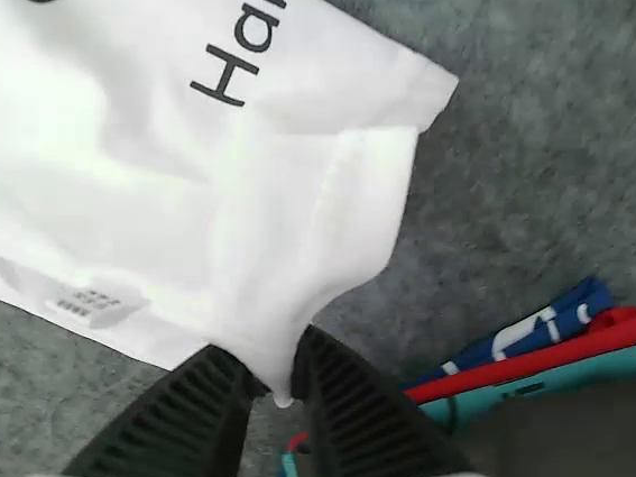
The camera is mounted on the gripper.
Input: Say the depth of the point at (606, 392). Measure in centimetres.
Output: Roughly 18.7 cm.
Input: Say the depth of the point at (435, 129). Measure in centimetres.
Output: Roughly 19.9 cm.
Input: Say the depth of the point at (507, 158). Measure in centimetres.
Output: Roughly 20.6 cm.
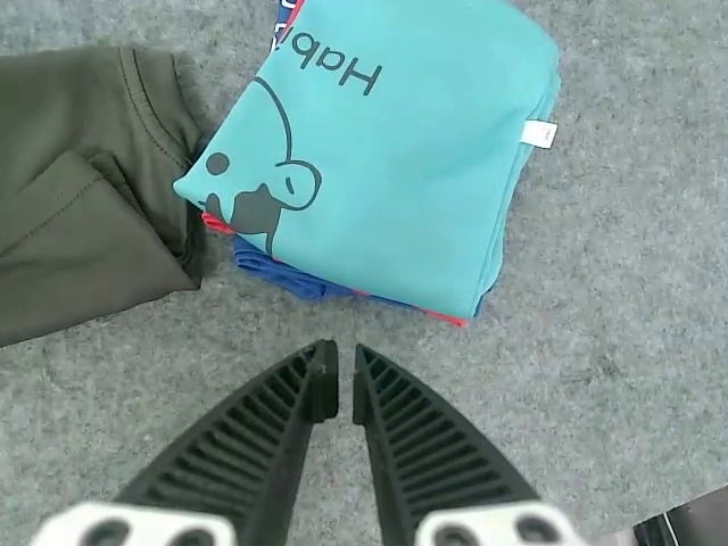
Input: Say the depth of the teal shirt near (387, 148). Measure in centimetres.
Output: Roughly 23.9 cm.
Input: Say the depth of the point at (670, 44). Measure in centimetres.
Output: Roughly 36.4 cm.
Input: Say the depth of the point at (503, 418). Measure in centimetres.
Output: Roughly 30.8 cm.
